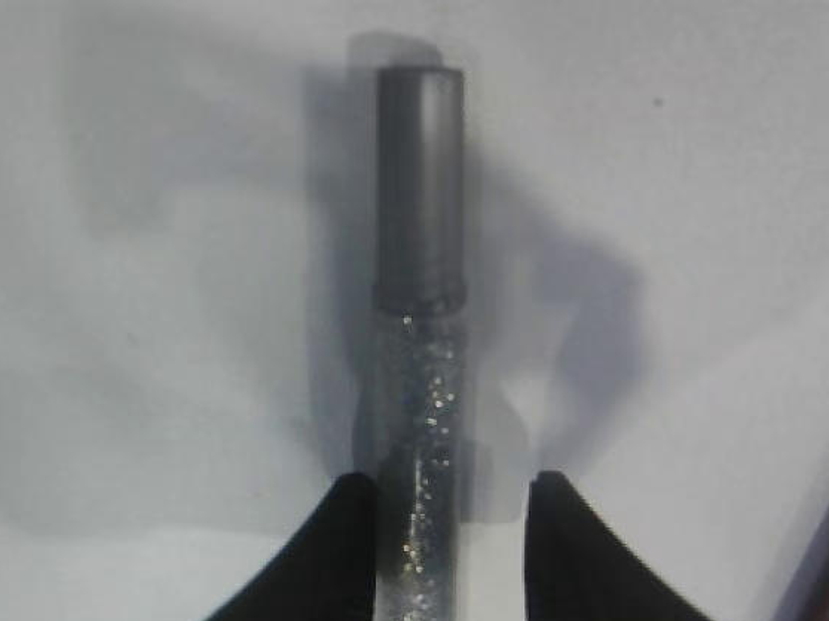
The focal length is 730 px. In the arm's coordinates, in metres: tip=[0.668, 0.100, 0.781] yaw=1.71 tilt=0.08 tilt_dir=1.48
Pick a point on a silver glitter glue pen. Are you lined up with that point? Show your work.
Silver glitter glue pen: pixel (419, 372)
Where the gripper would land: (453, 547)
Error right in the picture: about -0.006 m
Error up in the picture: about 0.032 m
Picture right, in the arm's axes = (cos(yaw), sin(yaw)) = (cos(1.71), sin(1.71)) = (-0.139, 0.990)
Picture up, in the arm's axes = (-sin(yaw), cos(yaw)) = (-0.990, -0.139)
Move = error right * picture right + error up * picture up = -0.006 * (-0.139, 0.990) + 0.032 * (-0.990, -0.139) = (-0.031, -0.010) m
Target = tip + move = (0.668, 0.100) + (-0.031, -0.010) = (0.637, 0.090) m
Distance to move = sqrt((-0.031)^2 + (-0.010)^2) = 0.033 m
Lined up (within 0.02 m)? 0.033 >= 0.02, so no
